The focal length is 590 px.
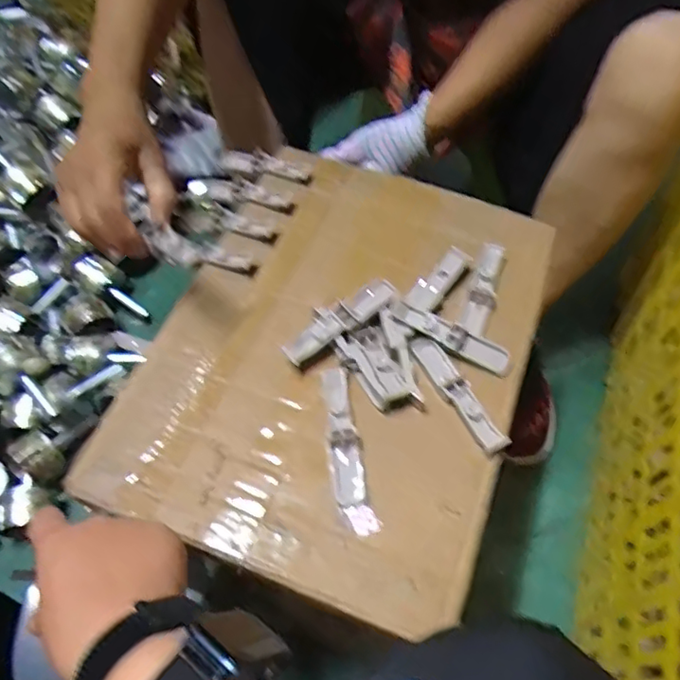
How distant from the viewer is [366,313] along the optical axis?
0.451 meters

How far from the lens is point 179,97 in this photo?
0.946 m

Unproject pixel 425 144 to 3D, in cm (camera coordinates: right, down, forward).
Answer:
(9.1, -20.8, 62.6)

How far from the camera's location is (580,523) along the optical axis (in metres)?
0.689

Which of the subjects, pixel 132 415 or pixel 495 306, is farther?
pixel 495 306

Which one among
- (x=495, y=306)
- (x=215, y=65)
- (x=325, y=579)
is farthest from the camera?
(x=215, y=65)

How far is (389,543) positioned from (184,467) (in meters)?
0.150

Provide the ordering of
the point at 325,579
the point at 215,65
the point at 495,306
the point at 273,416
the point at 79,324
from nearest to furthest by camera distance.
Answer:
the point at 325,579, the point at 273,416, the point at 495,306, the point at 215,65, the point at 79,324

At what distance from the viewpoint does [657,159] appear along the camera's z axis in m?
0.535

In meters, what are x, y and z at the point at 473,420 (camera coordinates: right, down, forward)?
(0.096, 0.058, 0.425)

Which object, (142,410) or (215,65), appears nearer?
(142,410)

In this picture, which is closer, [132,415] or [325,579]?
[325,579]

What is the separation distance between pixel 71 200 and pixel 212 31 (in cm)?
27.4

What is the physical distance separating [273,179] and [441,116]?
0.660 feet

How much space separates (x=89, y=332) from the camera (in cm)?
76.9

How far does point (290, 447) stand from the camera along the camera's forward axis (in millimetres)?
409

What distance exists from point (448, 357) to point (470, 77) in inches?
12.88

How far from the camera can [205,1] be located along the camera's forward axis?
1.891 feet

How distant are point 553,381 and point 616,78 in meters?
0.419

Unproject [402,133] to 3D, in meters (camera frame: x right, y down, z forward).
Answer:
(0.066, -0.217, 0.616)

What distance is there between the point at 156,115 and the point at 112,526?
28.55 inches

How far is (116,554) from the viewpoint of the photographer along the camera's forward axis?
0.319 metres

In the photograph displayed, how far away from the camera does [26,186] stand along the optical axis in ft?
2.651
